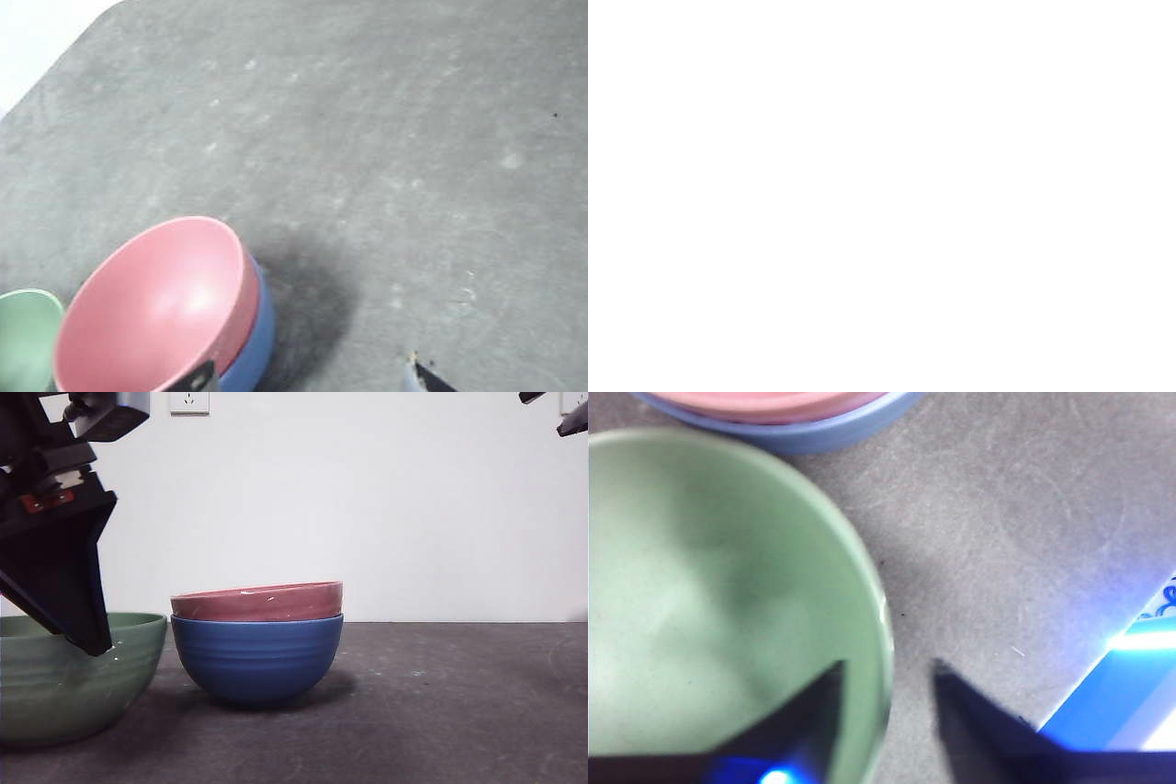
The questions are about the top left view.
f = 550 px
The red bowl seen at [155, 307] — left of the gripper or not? yep
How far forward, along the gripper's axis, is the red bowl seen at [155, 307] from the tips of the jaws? around 281 mm
